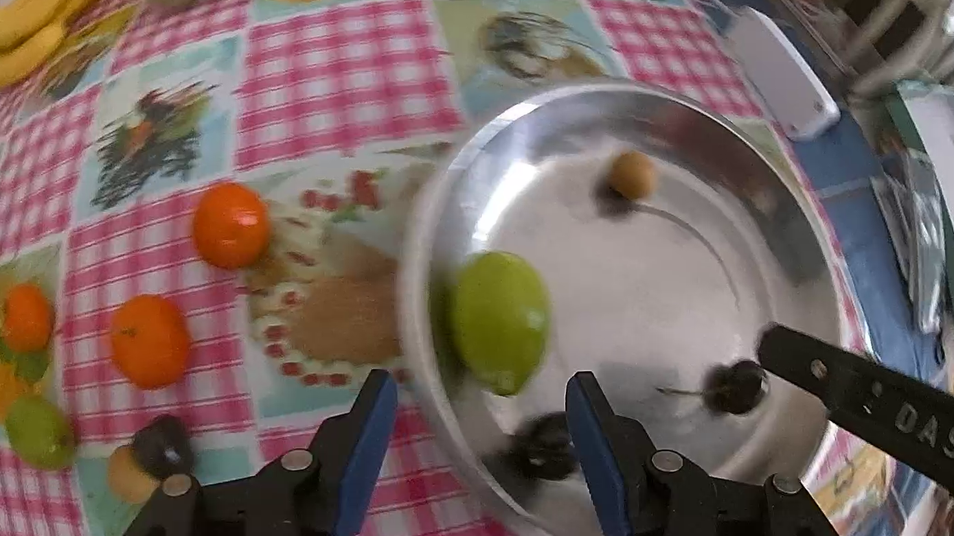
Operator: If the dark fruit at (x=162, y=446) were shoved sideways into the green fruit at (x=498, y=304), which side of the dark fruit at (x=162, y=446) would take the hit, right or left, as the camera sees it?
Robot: Right.
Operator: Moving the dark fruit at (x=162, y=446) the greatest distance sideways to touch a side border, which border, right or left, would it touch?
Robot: Right.
